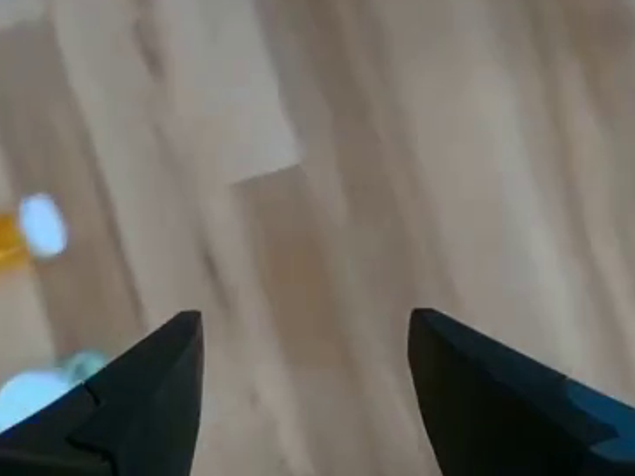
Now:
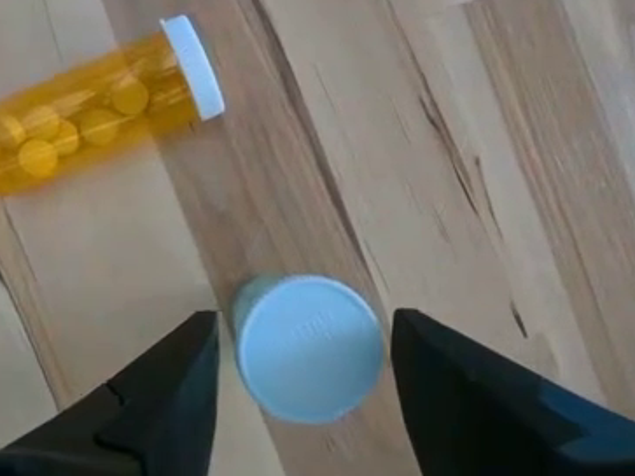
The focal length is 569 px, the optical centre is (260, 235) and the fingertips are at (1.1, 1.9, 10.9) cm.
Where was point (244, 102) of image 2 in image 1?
[85, 245]
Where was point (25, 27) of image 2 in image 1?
out of view
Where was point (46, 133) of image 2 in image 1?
out of view
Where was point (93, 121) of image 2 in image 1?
out of view
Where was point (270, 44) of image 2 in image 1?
[106, 209]
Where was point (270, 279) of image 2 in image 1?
[90, 354]
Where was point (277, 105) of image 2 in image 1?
[106, 248]
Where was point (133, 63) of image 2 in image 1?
[16, 220]
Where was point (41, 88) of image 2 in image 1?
out of view
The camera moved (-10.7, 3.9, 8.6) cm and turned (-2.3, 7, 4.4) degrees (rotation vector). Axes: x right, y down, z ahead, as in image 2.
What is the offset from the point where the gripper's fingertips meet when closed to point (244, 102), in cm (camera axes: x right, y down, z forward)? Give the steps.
Match in image 1: (85, 245)
Lens distortion: small
Without the rotation = (85, 245) rotated by (2.3, -7, -4.4) degrees = (6, 239)
Shift in x = 6 − 244 = -238 px
Pixels from centre = 6 − 260 = -254 px
Depth = (focal length × move right − pixels from centre × move ahead) ÷ shift = (569 × (-10.7) − (-254) × 8.6) ÷ (-238) = (-6088.3 − (-2184.4)) ÷ (-238) = -3903.9 ÷ (-238) = 16.4 cm
Right of the camera = (x − centre x) × depth ÷ focal length = (244 − 260) × 16.4 ÷ 569 = -0.5 cm
Down from the camera = (y − centre y) × depth ÷ focal length = (102 − 235) × 16.4 ÷ 569 = -3.8 cm
Offset = (right, down, depth) − fingertips = (-0.5, -3.8, 16.4) − (1.1, 1.9, 10.9) = (-1.6, -5.7, 5.5) cm
Between the fingers? no
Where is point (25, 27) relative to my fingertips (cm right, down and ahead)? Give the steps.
Match in image 1: out of view, so can't triangulate
Estimated depth ≈ 15.6 cm
Right of the camera = (x − centre x) × depth ÷ focal length = (25 − 260) × 15.6 ÷ 569 = -6.4 cm
Down from the camera = (y − centre y) × depth ÷ focal length = (27 − 235) × 15.6 ÷ 569 = -5.7 cm
Offset = (right, down, depth) − fingertips = (-6.4, -5.7, 15.6) − (1.1, 1.9, 10.9) = (-7.5, -7.6, 4.7) cm
Between the fingers? no
